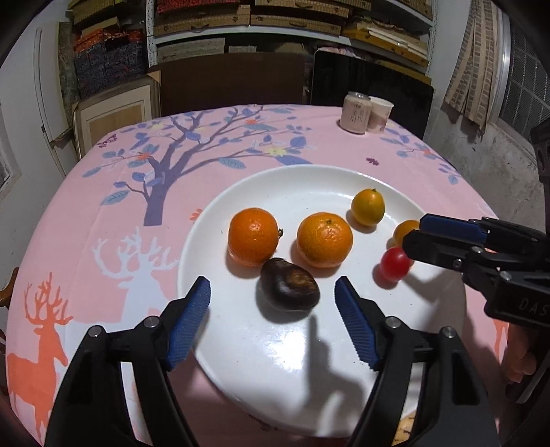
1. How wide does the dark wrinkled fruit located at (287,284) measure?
Probably around 4.4 cm.
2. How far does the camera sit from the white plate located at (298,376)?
The white plate located at (298,376) sits about 11.8 cm away.
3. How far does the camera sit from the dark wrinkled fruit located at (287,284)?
Somewhere near 13.3 cm.
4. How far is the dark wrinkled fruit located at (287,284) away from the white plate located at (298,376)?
~6.7 cm
